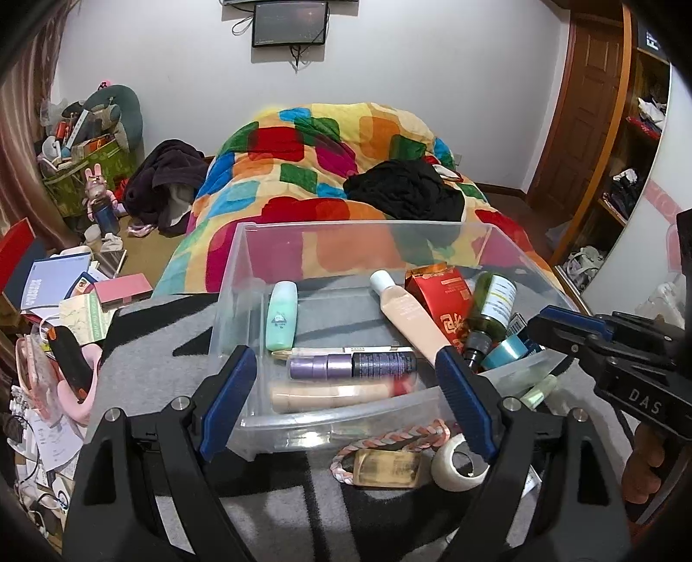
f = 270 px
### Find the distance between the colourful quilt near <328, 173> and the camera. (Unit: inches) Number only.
27.0

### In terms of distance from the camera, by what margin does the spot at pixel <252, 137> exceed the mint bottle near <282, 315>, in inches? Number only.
16.9

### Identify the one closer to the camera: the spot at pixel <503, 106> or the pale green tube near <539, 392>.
pale green tube near <539, 392>

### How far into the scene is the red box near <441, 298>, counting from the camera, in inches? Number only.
9.0

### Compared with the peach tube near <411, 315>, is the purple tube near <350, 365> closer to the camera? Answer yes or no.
yes

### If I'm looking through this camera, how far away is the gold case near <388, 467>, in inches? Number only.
4.9

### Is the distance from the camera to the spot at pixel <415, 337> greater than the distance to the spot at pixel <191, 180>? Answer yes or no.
no

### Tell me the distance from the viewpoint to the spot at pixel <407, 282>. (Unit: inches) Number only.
9.9

